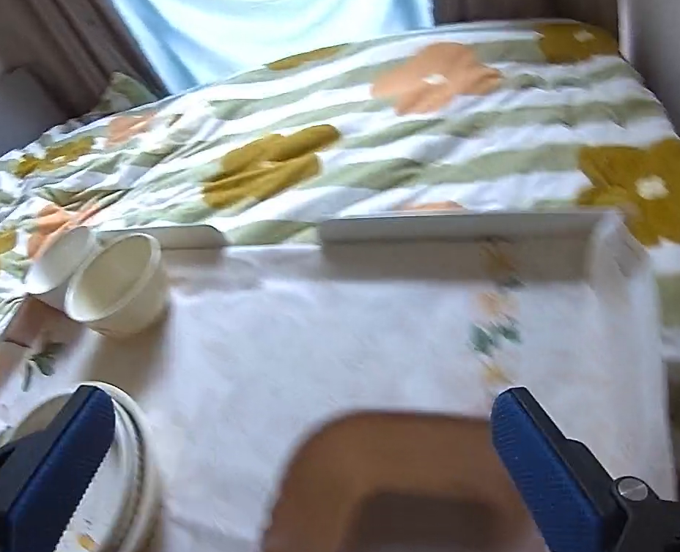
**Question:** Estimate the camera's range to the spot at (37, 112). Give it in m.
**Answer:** I'd say 1.410 m.

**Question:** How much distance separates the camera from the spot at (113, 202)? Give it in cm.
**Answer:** That's 104.1 cm.

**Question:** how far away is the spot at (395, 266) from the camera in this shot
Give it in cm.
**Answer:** 37.4 cm.

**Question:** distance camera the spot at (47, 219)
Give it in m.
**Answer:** Estimated at 1.027 m.

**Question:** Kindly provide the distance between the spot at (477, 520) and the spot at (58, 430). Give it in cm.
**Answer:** Best guess: 23.3 cm.

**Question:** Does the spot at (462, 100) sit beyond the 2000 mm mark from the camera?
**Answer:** No.

